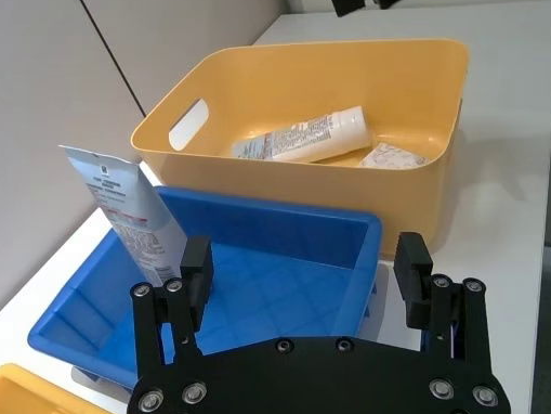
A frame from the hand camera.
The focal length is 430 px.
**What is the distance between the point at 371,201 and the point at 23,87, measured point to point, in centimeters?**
39.0 centimetres

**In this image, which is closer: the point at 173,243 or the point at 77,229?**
the point at 173,243

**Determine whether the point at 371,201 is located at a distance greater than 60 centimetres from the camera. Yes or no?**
no

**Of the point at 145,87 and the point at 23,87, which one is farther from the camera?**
the point at 145,87

